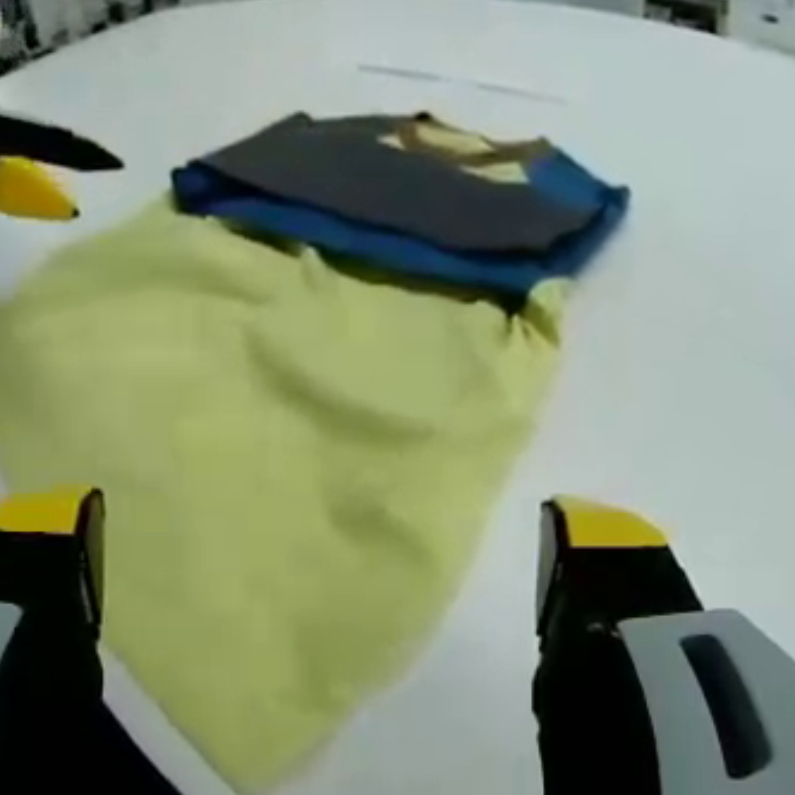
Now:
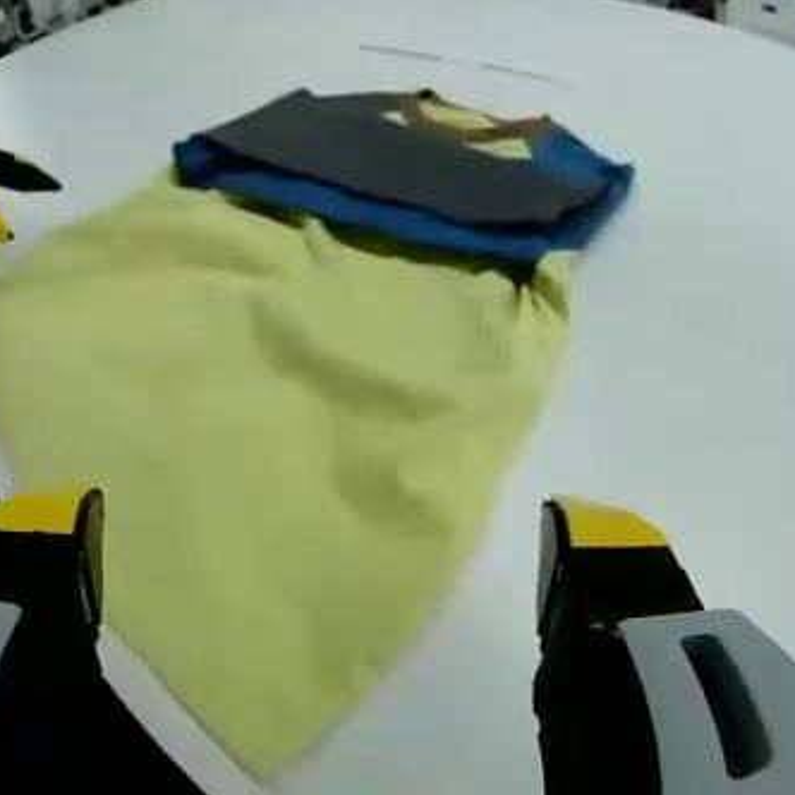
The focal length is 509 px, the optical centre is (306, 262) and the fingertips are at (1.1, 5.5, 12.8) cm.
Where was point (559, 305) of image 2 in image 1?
[550, 333]
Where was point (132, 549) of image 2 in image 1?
[130, 566]
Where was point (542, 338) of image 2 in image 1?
[532, 367]
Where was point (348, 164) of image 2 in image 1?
[344, 190]
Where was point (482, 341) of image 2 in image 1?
[472, 370]
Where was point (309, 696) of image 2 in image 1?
[297, 714]
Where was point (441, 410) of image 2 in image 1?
[430, 439]
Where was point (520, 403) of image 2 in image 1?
[509, 431]
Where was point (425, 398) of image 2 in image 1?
[414, 427]
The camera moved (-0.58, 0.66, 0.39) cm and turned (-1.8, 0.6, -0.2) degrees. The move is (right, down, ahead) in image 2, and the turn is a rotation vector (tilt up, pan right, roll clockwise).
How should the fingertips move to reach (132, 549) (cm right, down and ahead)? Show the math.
Match in image 1: (130, 566)
Lens distortion: too large to triangulate
Depth ≈ 16.2 cm
Right of the camera ≈ -6.6 cm
Down from the camera ≈ 10.8 cm
Offset = (right, down, depth) - fingertips = (-6.6, 10.8, 16.2) - (1.1, 5.5, 12.8) = (-7.7, 5.3, 3.4) cm
Between the fingers? no
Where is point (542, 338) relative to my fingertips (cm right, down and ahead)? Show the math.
Match in image 1: (532, 367)
Lens distortion: noticeable, but triangulation still works here
Corrected for the turn = (532, 367) rotated by (1.8, -0.6, 0.2) degrees = (524, 351)
Disparity in x = 524 - 542 = -18 px
Pixels from centre = 524 - 306 = 218 px
Depth = (focal length · move right - pixels from centre · move ahead) / disparity = (509 · (-0.58) - 218 · 0.39) / (-18) = (-295.22 - 85.02) / (-18) = -380.24 / (-18) = 21.1 cm
Right of the camera ≈ 10.7 cm
Down from the camera ≈ 3.4 cm
Offset = (right, down, depth) - fingertips = (10.7, 3.4, 21.1) - (1.1, 5.5, 12.8) = (9.6, -2.1, 8.3) cm
Between the fingers? no
